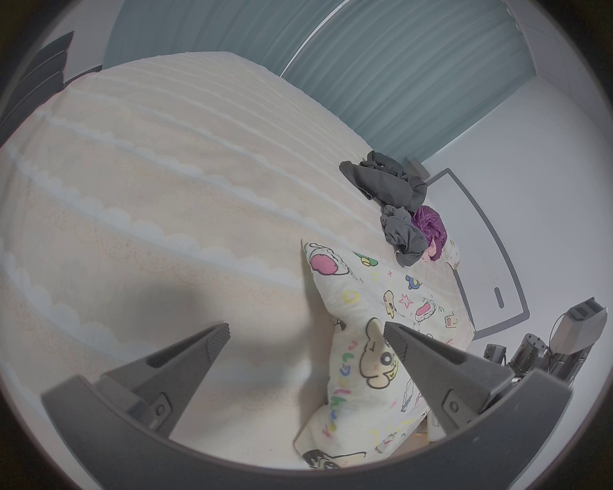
Q1. Quick one: point (402, 221) or point (253, 321), which is farther out from the camera?
A1. Point (402, 221).

Q2. Estimate depth: point (349, 170).
A2. 37.6 centimetres.

Q3. Please tell me the depth of point (157, 198) as seen from the camera.
A3. 10.4 centimetres.

Q4. Determine the distance from point (326, 274) to point (435, 282).
A4. 57.1 centimetres.

Q5. What's the depth to point (348, 213)?
A5. 28.6 centimetres.

Q6. I'm trying to figure out if point (435, 282) or point (326, 274) is closer to the camera. Which?
A6. Point (326, 274).

Q7. Q: distance between point (253, 321) and point (402, 221)?
A7. 36.1 centimetres.

